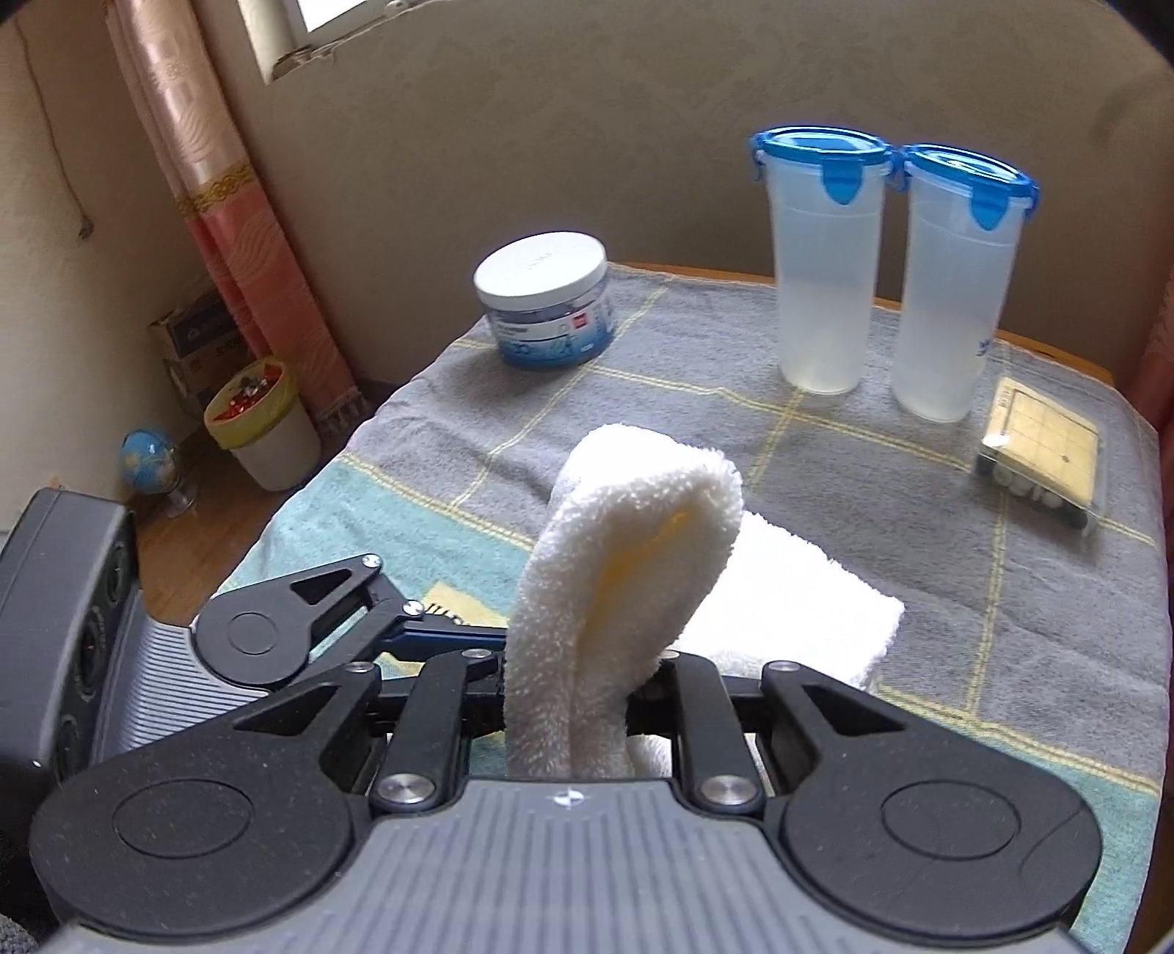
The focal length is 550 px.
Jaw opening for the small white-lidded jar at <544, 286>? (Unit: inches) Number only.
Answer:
3.5
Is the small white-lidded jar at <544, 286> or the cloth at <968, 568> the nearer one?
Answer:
cloth
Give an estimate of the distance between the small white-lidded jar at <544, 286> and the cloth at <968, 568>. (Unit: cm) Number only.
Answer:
32.0
